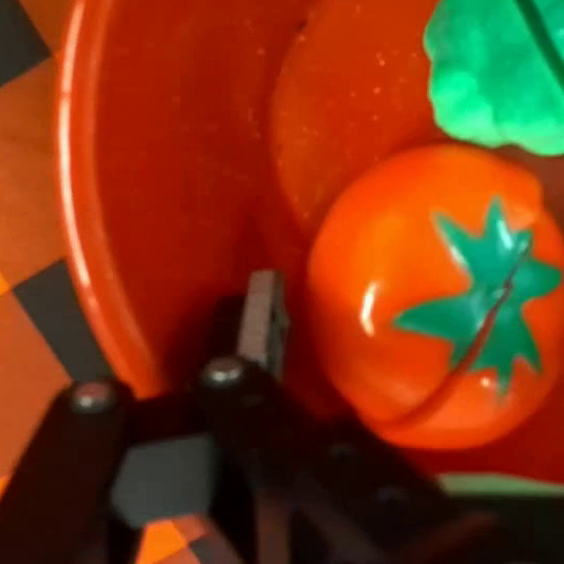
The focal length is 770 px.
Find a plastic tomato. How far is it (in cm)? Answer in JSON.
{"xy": [377, 295], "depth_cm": 15.5}
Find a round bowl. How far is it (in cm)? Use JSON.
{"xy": [75, 115], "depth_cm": 14.0}
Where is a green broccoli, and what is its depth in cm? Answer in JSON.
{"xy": [558, 19], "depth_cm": 13.1}
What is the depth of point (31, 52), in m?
0.189
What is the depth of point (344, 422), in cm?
10.1
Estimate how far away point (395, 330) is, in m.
0.154
